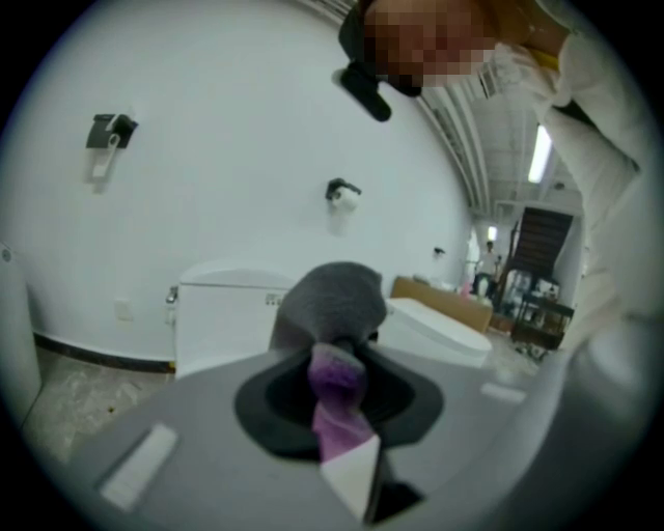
Which is more close to camera, point (404,180) or point (326,310)?
point (326,310)
Which is more close to camera, point (449,172) or point (225,257)?
point (225,257)
Which is more close to camera, point (330,253) or point (215,157)?
point (215,157)
what is distance of point (350,297) to the camera
Measure in millimetres.
103
Not the pixel distance, the real one: how far is point (449,172) from point (330,253)? Measure in millimetres.
2408
